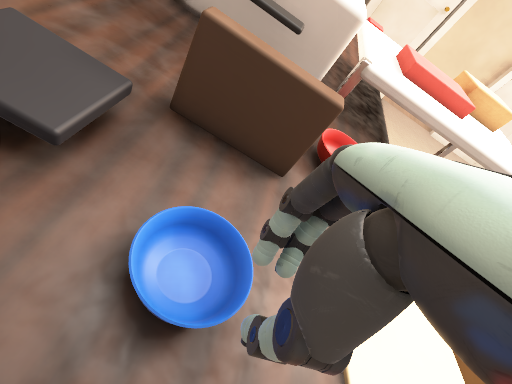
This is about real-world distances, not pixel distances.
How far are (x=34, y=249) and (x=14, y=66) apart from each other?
0.498ft

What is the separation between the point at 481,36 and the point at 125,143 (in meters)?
4.142

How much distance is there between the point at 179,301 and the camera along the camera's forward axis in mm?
229

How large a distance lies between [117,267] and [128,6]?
451 millimetres

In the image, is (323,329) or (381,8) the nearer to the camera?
(323,329)

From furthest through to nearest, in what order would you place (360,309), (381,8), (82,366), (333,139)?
(381,8) → (333,139) → (82,366) → (360,309)

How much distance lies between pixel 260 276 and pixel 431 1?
3727 mm

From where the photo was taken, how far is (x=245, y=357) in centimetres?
23.5

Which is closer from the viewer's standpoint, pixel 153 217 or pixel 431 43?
pixel 153 217

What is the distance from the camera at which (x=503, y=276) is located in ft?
0.147

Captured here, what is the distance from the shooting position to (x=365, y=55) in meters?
0.592

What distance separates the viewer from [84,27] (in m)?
0.383

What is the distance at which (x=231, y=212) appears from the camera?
319 millimetres

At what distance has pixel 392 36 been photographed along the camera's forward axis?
313.7cm

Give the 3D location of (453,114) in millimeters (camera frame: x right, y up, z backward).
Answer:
(449, 176, -645)

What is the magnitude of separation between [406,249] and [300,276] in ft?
0.112

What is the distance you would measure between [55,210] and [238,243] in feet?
0.502

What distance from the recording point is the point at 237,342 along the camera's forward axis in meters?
0.239

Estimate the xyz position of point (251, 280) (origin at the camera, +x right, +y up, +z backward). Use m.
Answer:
(-0.004, -0.073, -0.235)

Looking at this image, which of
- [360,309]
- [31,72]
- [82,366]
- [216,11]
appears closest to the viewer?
[360,309]

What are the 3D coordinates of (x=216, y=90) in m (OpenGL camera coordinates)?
(-0.047, 0.120, -0.334)

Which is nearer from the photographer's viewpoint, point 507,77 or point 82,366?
point 82,366

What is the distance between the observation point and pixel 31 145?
25.2 centimetres
